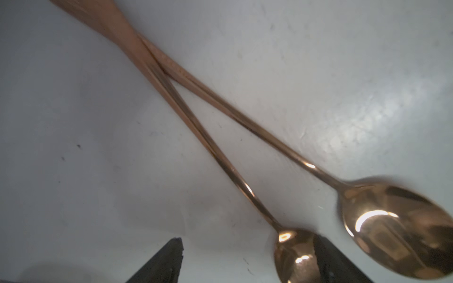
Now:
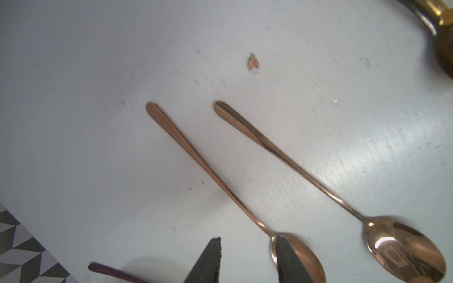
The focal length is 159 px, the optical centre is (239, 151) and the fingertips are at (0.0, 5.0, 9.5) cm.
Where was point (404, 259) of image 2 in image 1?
[403, 245]
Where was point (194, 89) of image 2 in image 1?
out of view
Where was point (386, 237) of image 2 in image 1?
[373, 211]
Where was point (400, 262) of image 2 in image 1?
[398, 251]
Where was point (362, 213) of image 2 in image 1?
[337, 176]
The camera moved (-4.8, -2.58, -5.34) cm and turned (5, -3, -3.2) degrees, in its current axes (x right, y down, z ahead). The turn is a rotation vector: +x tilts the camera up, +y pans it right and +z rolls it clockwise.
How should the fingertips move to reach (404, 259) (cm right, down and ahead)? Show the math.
In image 1: (403, 245)
Lens distortion: small
Without the rotation = (403, 245) rotated by (-5, 3, 3.2) degrees = (426, 282)
Parallax in y = 282 - 259 = 23 px
Pixels from centre = 282 - 151 = 131 px
Depth = (focal length * move down - pixels from centre * move ahead) / parallax = (159 * (-2.58) - 131 * (-5.34)) / 23 = (-410.22 - (-699.54)) / 23 = 289.32 / 23 = 12.6 cm
Right of the camera: about 13.2 cm
Down from the camera: about 8.0 cm
From the fingertips = (right, down, depth) - fingertips = (13.2, 8.0, 12.6) - (0.0, 5.0, 9.5) = (13.2, 3.0, 3.1) cm
If I closed now, would that point be between the fingertips? no
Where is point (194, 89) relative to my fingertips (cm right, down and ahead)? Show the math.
In image 1: out of view, so can't triangulate
Estimated depth: about 13.1 cm
Right of the camera: about -3.7 cm
Down from the camera: about -4.8 cm
From the fingertips = (right, down, depth) - fingertips = (-3.7, -4.8, 13.1) - (0.0, 5.0, 9.5) = (-3.7, -9.8, 3.6) cm
If I closed now, would that point be between the fingertips? no
